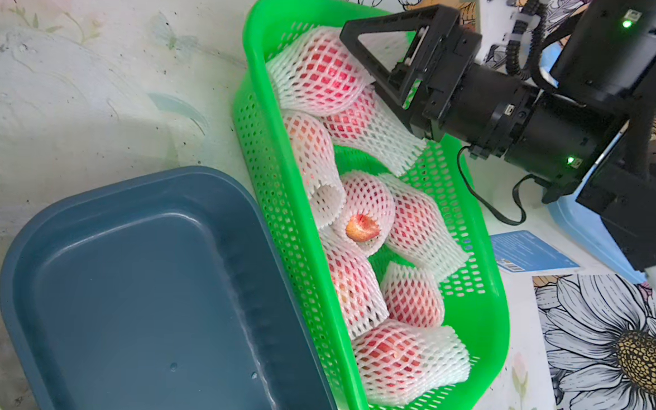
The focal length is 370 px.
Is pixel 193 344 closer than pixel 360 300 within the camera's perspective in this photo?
Yes

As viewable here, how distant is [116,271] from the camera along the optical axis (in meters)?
0.259

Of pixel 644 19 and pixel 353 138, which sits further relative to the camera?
pixel 353 138

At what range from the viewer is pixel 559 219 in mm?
406

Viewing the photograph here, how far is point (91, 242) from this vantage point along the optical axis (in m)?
0.253

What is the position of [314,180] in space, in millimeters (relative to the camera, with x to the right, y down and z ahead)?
(-13, -20, 329)

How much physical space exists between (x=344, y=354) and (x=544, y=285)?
2.326 ft

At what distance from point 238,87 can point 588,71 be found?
0.883 ft

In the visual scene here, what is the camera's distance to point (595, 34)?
0.270m

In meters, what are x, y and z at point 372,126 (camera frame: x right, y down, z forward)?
(0.046, -0.079, 0.417)

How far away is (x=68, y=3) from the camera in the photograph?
0.949 ft

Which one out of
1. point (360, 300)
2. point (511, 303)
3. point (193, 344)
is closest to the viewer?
point (193, 344)

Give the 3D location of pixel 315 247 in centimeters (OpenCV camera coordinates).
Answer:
(-1.0, 2.9, 26.7)

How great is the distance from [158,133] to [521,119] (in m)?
0.289

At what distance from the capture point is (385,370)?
0.316 metres

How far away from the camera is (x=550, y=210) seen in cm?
40.9

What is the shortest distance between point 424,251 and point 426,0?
1.231 ft

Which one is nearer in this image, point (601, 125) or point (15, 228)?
point (15, 228)

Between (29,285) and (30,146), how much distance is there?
90 millimetres

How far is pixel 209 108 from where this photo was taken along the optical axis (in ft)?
1.152

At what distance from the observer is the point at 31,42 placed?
0.868ft

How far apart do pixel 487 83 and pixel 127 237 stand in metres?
0.292

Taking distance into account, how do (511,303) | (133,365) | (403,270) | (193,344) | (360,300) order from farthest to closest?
(511,303), (403,270), (360,300), (193,344), (133,365)
